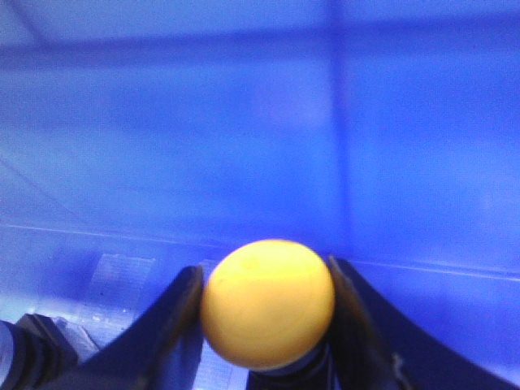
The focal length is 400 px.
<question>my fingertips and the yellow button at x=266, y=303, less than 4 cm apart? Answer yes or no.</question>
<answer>yes</answer>
